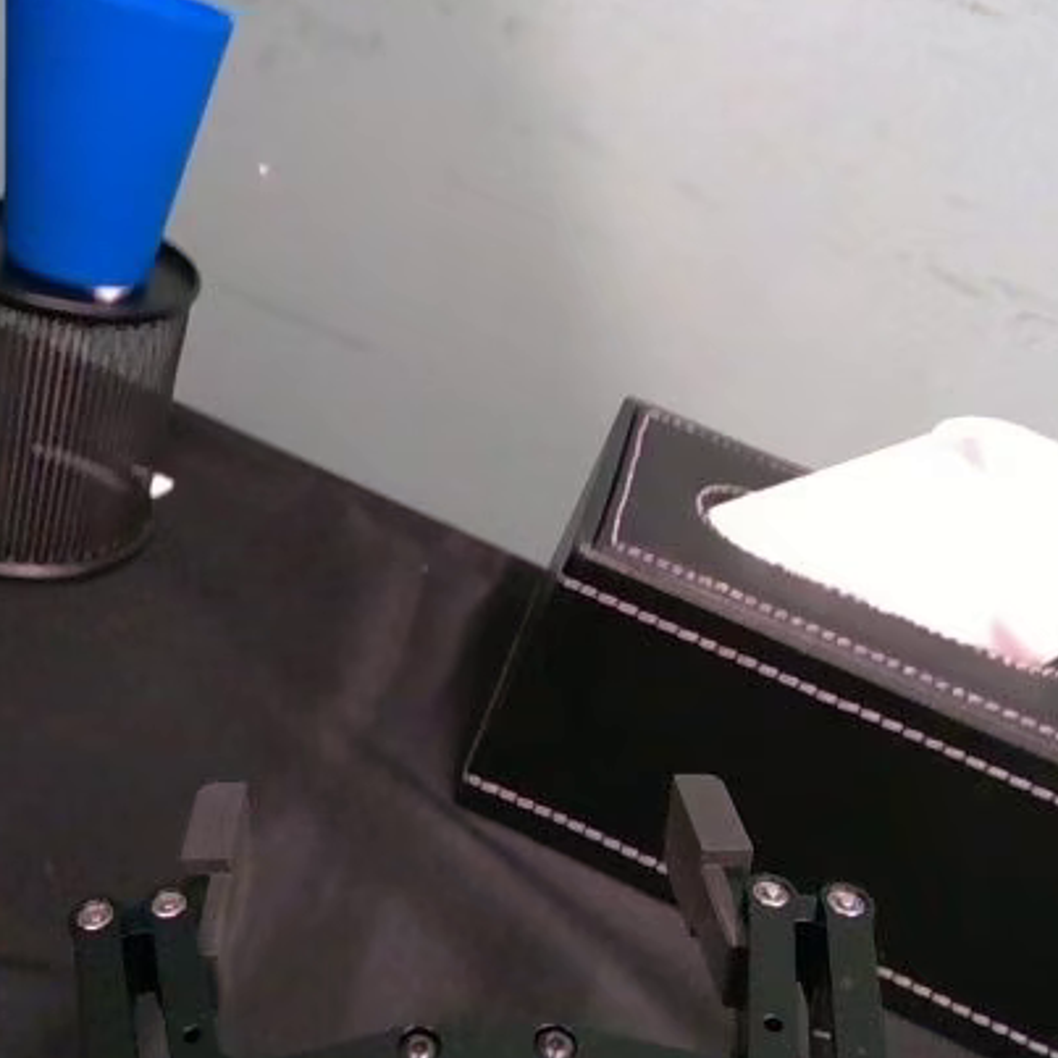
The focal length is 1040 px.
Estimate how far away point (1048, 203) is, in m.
0.545
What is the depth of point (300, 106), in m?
0.666
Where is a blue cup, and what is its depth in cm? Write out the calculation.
Position in the image: (114, 56)
Endpoints: (5, 103), (186, 158)
Size in the image = √((186 - 5)² + (158 - 103)²) = 189 px
Real size ≈ 5.0 cm
Depth = focal length × real size / size in the image = 1040 × 5.0 / 189 = 27.5 cm
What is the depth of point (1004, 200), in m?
0.552
